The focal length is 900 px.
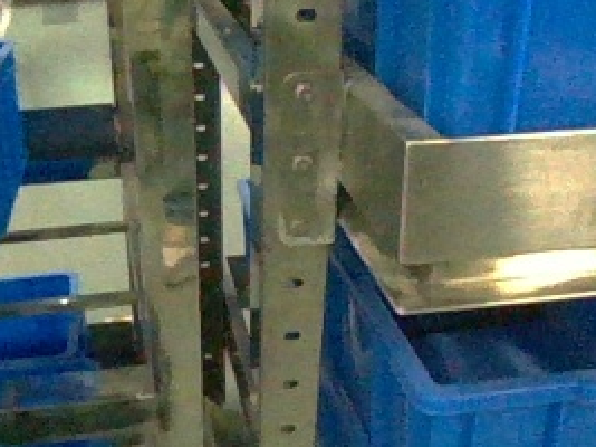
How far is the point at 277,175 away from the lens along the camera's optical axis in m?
0.624

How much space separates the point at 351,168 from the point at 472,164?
129 millimetres

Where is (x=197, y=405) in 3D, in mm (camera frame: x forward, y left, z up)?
(680, 78, -141)

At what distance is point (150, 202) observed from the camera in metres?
0.588

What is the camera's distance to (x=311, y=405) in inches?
29.14

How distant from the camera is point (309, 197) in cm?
63.6

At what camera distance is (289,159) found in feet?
2.032

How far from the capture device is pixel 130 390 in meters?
0.675

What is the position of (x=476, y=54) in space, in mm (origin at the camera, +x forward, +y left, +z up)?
(474, -89, 84)

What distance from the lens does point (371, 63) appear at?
62.5 cm

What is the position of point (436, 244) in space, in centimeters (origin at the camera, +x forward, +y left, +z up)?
(49.9, -7.4, -1.3)

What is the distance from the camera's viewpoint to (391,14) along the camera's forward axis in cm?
58.7

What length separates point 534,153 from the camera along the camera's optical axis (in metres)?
0.485
